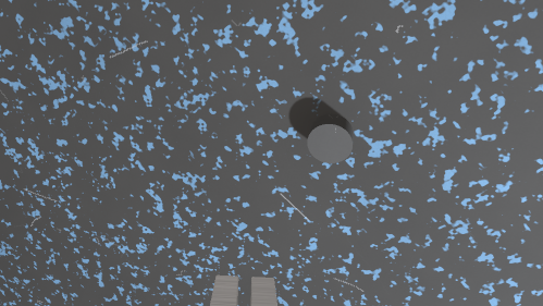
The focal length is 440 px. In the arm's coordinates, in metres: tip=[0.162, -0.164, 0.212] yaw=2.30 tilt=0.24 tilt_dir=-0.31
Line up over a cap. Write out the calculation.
Cap: at (330, 138)
Spot straight below the gripper: (303, 101)
Gap right in the image ≈ 0.015 m
Gap up in the image ≈ -0.012 m
Image right, in the arm's axes = (cos(yaw), sin(yaw)) = (cos(2.30), sin(2.30)) = (-0.666, 0.746)
Image up, in the arm's axes = (-sin(yaw), cos(yaw)) = (-0.746, -0.666)
Move = gap right * image right + gap up * image up = 0.015 * (-0.666, 0.746) + (-0.012) * (-0.746, -0.666) = (-0.001, 0.019) m
New position = tip + move = (0.162, -0.164) + (-0.001, 0.019) = (0.161, -0.145) m
Distance to move = sqrt((-0.001)^2 + 0.019^2) = 0.019 m
Lined up before the move (within 0.02 m)? 0.019 < 0.02, so yes
